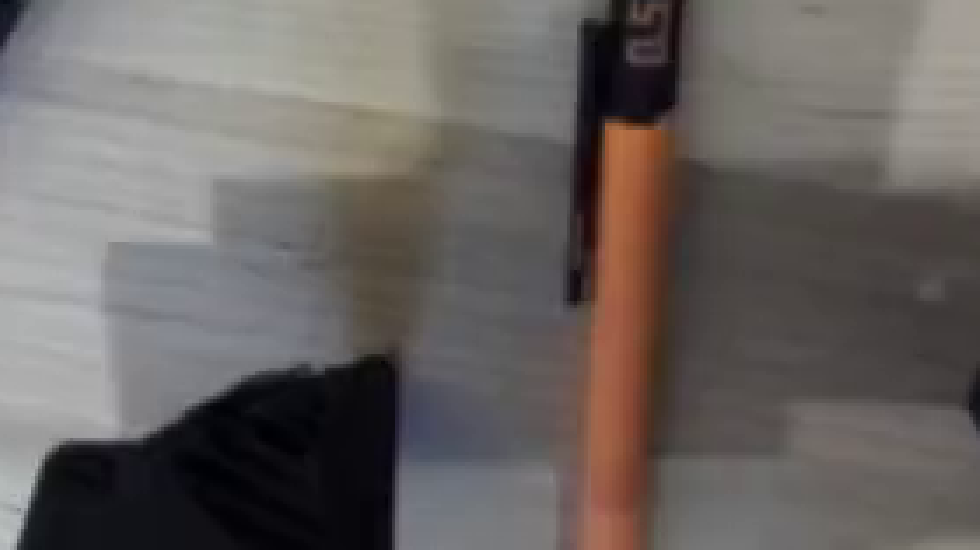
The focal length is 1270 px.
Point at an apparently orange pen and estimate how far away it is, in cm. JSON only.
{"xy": [631, 43], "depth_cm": 17.0}
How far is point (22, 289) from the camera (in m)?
0.197
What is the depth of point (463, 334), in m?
0.202
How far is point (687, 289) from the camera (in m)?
0.199
